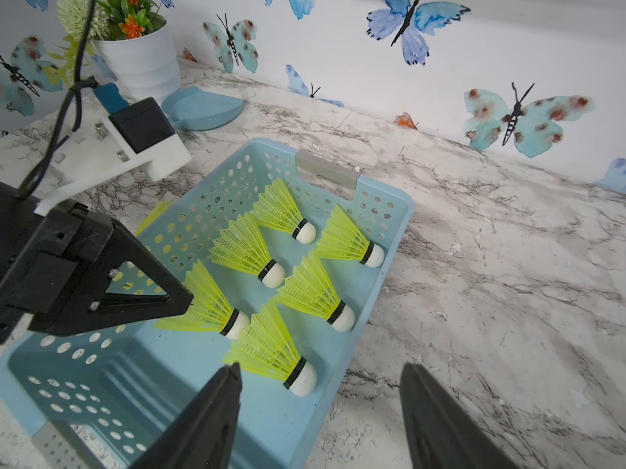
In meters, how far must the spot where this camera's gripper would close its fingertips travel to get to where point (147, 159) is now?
0.159

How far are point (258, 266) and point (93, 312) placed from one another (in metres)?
0.144

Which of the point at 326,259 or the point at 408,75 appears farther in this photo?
the point at 408,75

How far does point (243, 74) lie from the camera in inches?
23.63

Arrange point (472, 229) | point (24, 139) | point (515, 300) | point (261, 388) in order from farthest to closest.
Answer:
point (24, 139) > point (472, 229) > point (515, 300) > point (261, 388)

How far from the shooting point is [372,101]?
19.20 inches

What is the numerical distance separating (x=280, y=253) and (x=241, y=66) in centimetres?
47.4

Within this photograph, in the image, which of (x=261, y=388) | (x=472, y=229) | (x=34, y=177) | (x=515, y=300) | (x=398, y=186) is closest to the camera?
(x=34, y=177)

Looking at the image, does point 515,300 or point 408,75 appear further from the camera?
point 408,75

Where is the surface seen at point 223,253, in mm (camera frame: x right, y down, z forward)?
(-99, 20, 293)

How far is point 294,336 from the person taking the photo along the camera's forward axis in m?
0.266

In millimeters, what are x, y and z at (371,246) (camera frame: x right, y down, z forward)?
(66, 13, 296)

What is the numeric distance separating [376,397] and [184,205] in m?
0.251

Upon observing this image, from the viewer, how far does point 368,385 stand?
0.800ft

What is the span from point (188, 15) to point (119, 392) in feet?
2.221

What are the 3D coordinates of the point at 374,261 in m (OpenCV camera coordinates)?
(0.069, 0.028, 0.295)

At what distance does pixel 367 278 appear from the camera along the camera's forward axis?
30.1 cm

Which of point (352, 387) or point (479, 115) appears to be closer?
point (352, 387)

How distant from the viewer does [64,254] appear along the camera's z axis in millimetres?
144

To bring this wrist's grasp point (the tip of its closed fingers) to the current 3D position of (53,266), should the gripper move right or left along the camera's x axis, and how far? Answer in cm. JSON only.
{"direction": "left", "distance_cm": 13.7}

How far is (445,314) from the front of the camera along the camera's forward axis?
28.2 cm

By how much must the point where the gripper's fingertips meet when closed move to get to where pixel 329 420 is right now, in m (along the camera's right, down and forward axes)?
(0.014, 0.101, 0.134)

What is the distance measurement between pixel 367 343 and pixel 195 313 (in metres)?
0.169

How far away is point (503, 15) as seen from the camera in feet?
1.090

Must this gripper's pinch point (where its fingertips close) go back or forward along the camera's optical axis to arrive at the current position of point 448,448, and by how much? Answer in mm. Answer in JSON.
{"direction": "back", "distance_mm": 25}

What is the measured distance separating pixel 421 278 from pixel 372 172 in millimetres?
177

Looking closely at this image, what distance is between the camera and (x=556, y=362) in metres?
0.253
